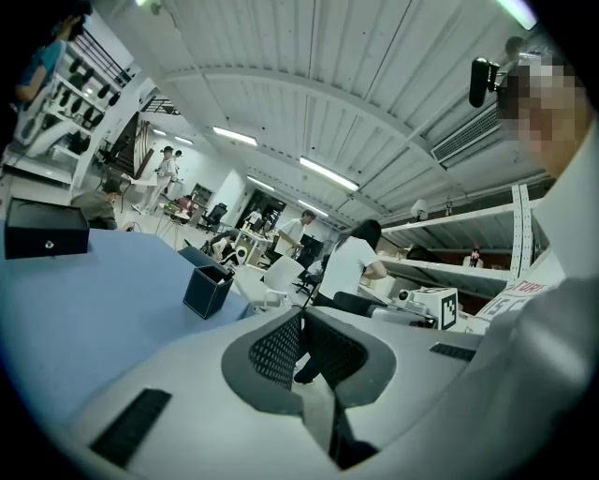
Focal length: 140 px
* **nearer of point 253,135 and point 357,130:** Point 357,130
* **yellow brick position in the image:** Not in this picture
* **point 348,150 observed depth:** 2.09 metres
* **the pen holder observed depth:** 0.32 metres
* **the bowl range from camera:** No bowl visible
